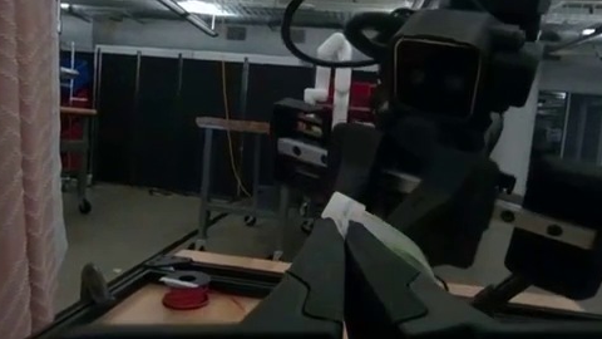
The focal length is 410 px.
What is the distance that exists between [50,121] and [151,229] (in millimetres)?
2435

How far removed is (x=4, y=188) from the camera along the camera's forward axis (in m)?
1.063

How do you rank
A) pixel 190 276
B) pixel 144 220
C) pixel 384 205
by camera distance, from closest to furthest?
pixel 384 205 → pixel 190 276 → pixel 144 220

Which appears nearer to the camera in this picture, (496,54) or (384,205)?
(496,54)

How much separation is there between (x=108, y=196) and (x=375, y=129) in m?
5.048

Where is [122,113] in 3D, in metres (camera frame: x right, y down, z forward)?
(-2.198, -0.686, 5.000)

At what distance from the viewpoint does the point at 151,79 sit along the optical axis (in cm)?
493.5

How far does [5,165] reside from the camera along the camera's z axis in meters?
1.064

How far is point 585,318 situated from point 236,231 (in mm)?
3120

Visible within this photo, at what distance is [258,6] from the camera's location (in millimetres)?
4932

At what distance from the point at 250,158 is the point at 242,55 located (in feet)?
5.552

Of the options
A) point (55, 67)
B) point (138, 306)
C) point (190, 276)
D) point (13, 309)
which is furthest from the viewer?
point (55, 67)

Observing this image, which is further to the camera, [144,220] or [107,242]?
[144,220]

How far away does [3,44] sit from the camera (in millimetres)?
1037

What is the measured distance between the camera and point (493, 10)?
9.38 inches

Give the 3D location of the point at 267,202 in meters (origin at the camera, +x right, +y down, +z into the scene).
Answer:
(-0.292, 0.293, 3.583)

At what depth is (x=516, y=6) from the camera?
0.770 ft

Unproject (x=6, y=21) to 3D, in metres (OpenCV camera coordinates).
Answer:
(-0.758, -0.380, 1.043)

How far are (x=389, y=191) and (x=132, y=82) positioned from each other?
5.308 metres

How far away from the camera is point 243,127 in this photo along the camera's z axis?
2800 mm

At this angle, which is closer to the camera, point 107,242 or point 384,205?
point 384,205

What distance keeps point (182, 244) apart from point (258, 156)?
102.9cm

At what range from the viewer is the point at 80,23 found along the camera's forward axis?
5.282 meters
